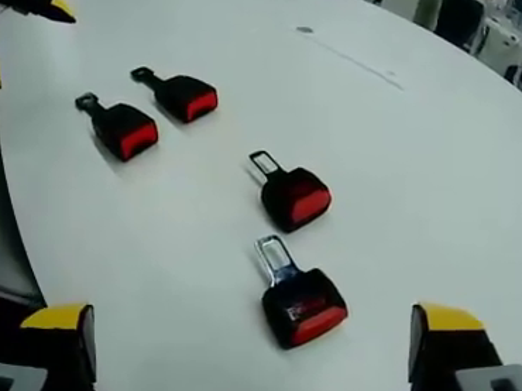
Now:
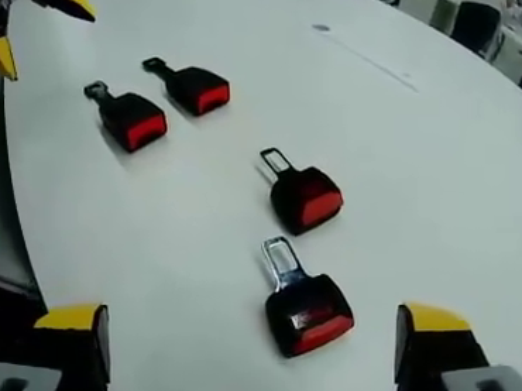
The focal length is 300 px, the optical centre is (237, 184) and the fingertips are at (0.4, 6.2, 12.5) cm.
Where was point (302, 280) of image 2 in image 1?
[295, 275]
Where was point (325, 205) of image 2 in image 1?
[314, 203]
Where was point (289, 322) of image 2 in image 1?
[285, 314]
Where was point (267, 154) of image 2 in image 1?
[256, 157]
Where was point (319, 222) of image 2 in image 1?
[309, 219]
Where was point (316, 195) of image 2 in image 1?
[305, 194]
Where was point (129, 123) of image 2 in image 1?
[121, 133]
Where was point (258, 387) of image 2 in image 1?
[259, 378]
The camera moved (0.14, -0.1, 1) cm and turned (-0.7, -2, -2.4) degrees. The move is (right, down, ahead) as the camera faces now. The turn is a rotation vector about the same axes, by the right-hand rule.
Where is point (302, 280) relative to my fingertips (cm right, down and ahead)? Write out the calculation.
In image 1: (295, 275)
Lens distortion: small
With the camera's turn undone = (295, 275) rotated by (0.7, 2, 2.4) degrees = (302, 274)
Parallax in y = 274 − 280 = -6 px, too small to triangulate
Depth ≈ 20.5 cm
Right of the camera ≈ 4.7 cm
Down from the camera ≈ 6.9 cm
From the fingertips = (right, down, depth) − fingertips = (4.7, 6.9, 20.5) − (0.4, 6.2, 12.5) = (4.3, 0.7, 8.0) cm
Would closing now pinch that exact spot? no
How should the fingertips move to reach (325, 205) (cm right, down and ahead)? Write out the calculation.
In image 1: (314, 203)
Lens distortion: small
With the camera's turn undone = (314, 203) rotated by (0.7, 2, 2.4) degrees = (324, 203)
Parallax in y = 203 − 205 = -2 px, too small to triangulate
Depth ≈ 24.3 cm
Right of the camera ≈ 7.3 cm
Down from the camera ≈ 1.7 cm
From the fingertips = (right, down, depth) − fingertips = (7.3, 1.7, 24.3) − (0.4, 6.2, 12.5) = (6.9, -4.5, 11.8) cm
Would closing now pinch that exact spot? no
